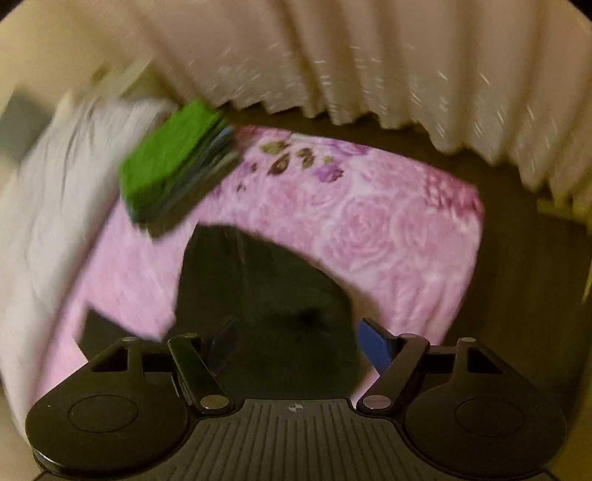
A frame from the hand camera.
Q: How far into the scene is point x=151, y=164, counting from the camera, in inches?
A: I'd say 21.5 in.
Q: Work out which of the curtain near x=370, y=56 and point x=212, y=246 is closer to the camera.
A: It looks like point x=212, y=246 is nearer.
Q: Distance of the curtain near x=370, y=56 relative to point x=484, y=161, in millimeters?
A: ~662 mm
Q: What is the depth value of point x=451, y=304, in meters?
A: Its depth is about 0.365 m.
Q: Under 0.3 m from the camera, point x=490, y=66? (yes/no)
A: No
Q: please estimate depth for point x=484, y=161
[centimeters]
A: About 94.9 cm.
